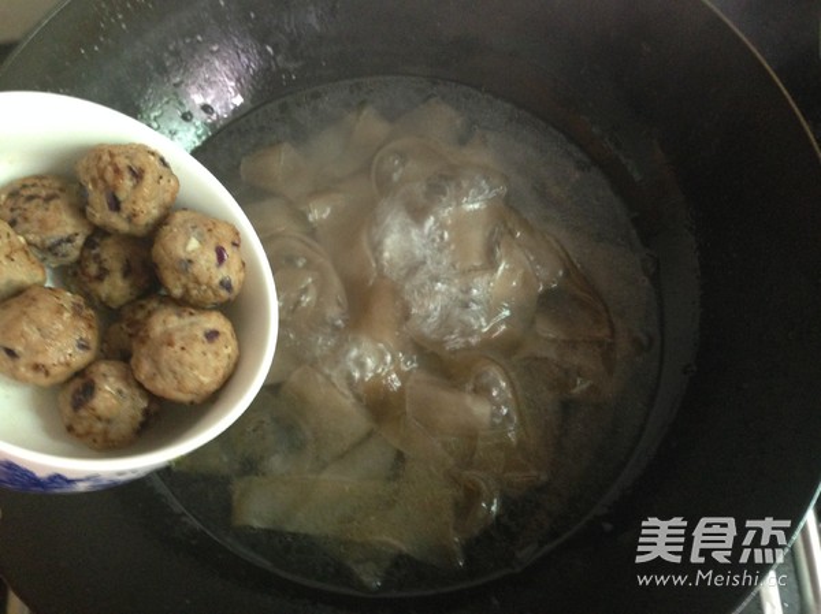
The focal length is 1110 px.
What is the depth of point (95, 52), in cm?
41.7
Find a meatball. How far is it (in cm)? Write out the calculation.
Pixel: (185, 353)
Edge pixels: (132, 365), (236, 342)
Apparent size = √((236 − 132)² + (365 − 342)²) = 107 px
Physical size ≈ 3.2 cm
Depth = focal length × physical size / apparent size = 1110 × 3.2 / 107 = 33.2 cm
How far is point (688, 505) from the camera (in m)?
0.398
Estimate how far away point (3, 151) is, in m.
0.346
